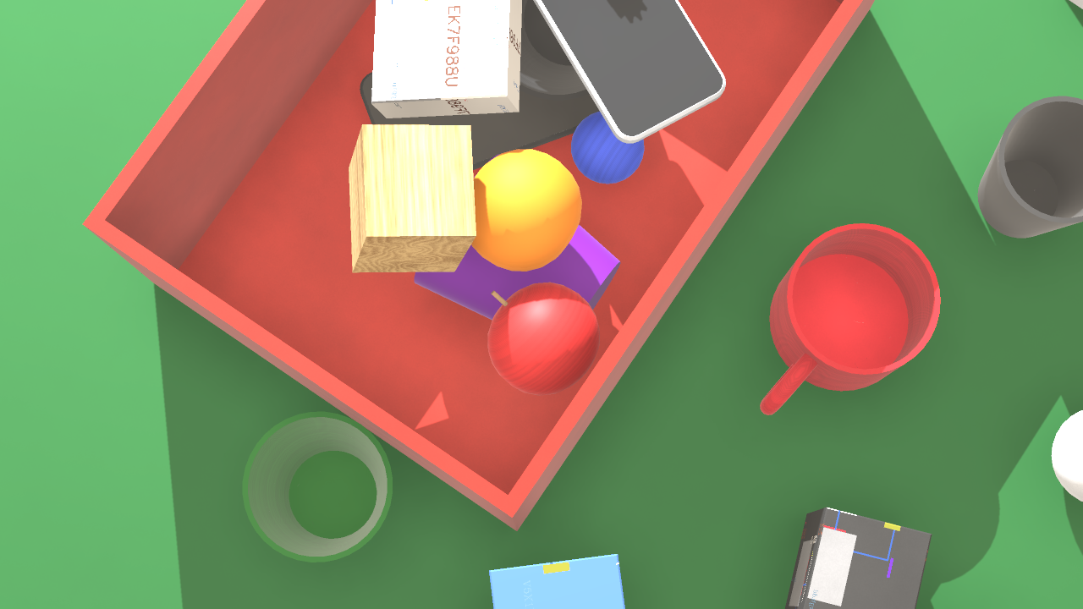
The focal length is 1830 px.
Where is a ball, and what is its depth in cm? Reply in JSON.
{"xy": [603, 151], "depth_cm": 104.9}
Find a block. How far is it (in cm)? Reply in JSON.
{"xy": [411, 198], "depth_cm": 91.5}
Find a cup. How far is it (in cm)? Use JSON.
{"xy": [317, 486], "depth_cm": 105.7}
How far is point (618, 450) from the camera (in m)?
1.065
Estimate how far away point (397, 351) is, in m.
1.071
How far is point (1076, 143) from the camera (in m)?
1.040
